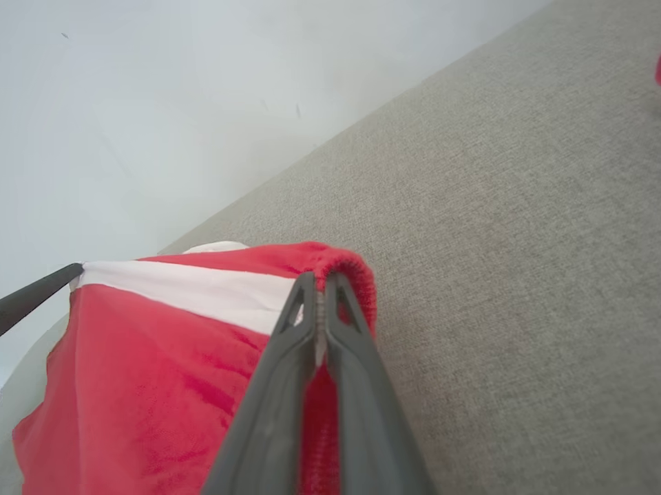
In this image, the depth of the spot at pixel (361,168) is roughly 22.7 centimetres.
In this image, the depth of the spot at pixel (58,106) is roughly 43.6 centimetres.
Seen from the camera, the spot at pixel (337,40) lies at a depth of 39.4 centimetres.
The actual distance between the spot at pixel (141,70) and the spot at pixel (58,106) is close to 13.6 centimetres.
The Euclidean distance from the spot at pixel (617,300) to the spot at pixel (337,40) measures 40.4 centimetres.
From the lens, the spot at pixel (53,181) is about 51.3 centimetres away.
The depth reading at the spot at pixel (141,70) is 41.0 centimetres.
